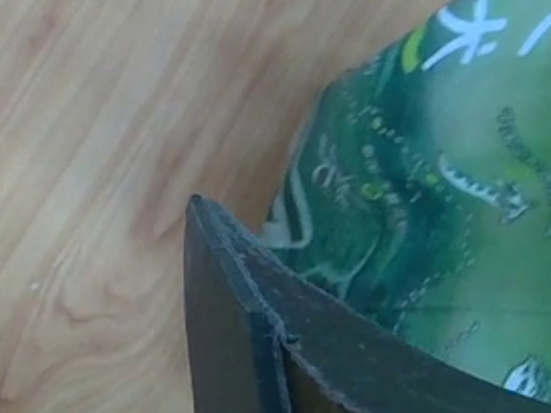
Let me know the depth of the point at (13, 131). [centimetres] Leave out the unit. Answer: 33.6
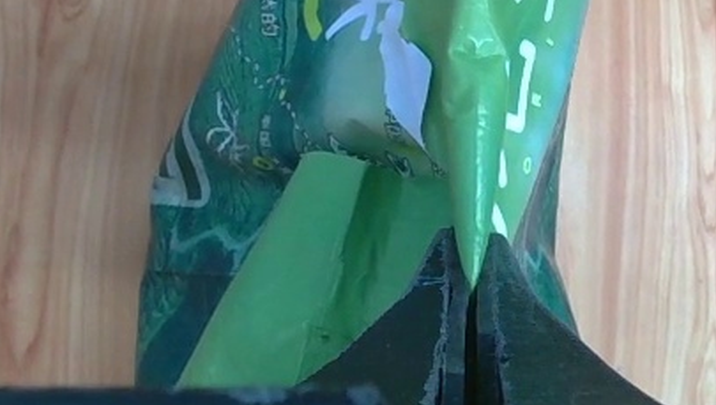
Let me know the depth of the point at (518, 158). [centimetres] Leave out the unit. Answer: 13.0
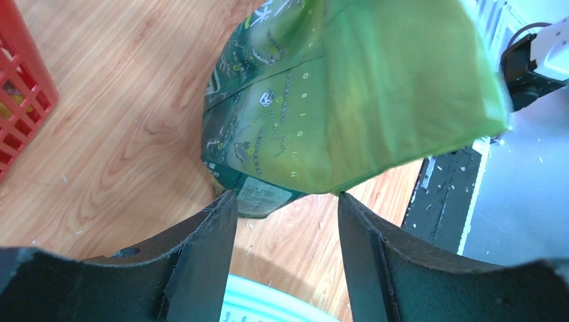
Let me know the depth of the point at (173, 305). [centimetres] Leave out the unit. Answer: 6.6
